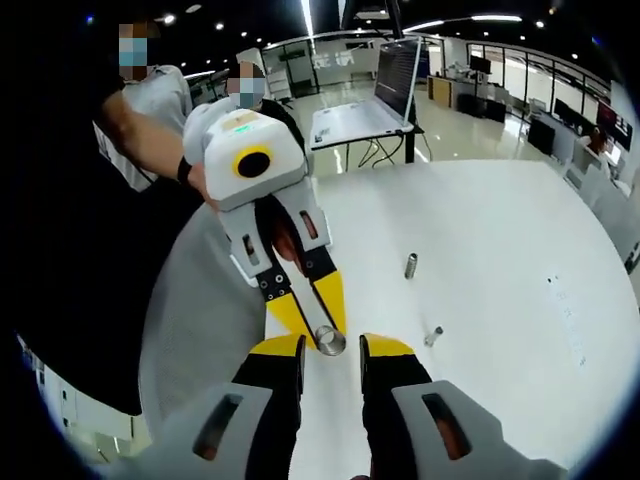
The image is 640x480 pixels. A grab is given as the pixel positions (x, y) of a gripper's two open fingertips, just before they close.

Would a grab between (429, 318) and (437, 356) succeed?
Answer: Yes

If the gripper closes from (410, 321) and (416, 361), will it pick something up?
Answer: No

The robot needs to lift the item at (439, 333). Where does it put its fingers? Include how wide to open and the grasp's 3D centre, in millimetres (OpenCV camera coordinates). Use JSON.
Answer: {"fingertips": [[415, 347], [448, 327]], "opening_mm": 58, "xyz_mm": [143, 129, 249]}

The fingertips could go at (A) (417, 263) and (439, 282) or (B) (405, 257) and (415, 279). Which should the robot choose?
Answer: B

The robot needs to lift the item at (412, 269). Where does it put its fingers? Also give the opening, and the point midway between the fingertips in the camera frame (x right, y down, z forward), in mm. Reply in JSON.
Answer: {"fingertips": [[400, 265], [420, 271]], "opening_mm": 35, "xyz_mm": [134, 39, 332]}

